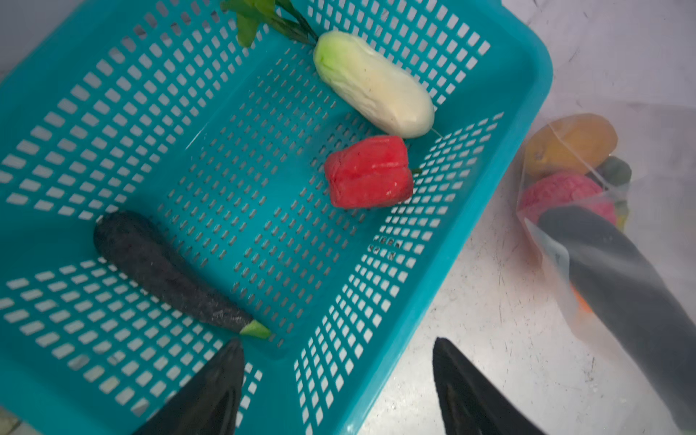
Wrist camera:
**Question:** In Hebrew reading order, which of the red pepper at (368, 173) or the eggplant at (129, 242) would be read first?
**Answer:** the red pepper

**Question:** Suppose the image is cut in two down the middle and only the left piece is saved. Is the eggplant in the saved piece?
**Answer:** yes

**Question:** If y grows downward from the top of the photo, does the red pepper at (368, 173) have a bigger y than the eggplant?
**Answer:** no

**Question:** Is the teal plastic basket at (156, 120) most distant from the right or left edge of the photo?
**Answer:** right

